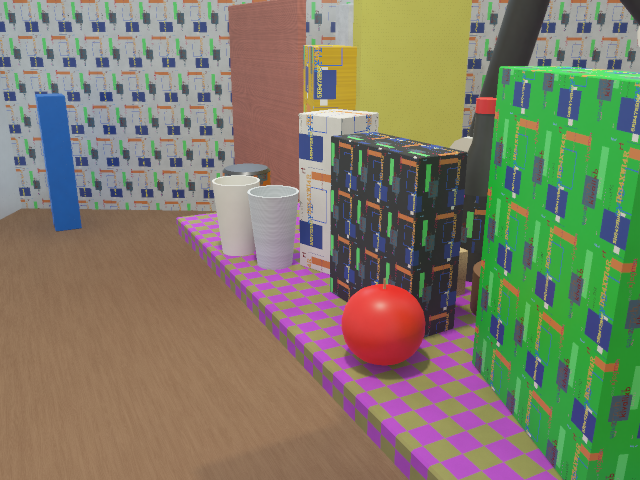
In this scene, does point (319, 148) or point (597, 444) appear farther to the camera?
point (319, 148)

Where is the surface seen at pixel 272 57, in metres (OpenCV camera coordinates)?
(-0.207, -0.795, 2.642)

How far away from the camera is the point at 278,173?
276.7 cm

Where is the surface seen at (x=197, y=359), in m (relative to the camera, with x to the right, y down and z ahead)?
(-0.447, 0.436, 2.213)

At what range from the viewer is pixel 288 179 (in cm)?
267.5

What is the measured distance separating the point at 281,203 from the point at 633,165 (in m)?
0.503

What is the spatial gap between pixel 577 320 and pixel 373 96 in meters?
2.159

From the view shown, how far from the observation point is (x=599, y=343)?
384mm

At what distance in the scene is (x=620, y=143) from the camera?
35.5cm

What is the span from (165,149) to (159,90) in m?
0.378

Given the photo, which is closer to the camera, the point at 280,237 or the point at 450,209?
the point at 450,209

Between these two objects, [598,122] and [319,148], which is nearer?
[598,122]

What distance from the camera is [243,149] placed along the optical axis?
3.140 meters

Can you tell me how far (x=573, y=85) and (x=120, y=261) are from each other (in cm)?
303.9

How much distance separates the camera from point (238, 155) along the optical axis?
3223mm

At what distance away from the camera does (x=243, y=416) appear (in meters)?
1.880

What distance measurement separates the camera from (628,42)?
3656 millimetres
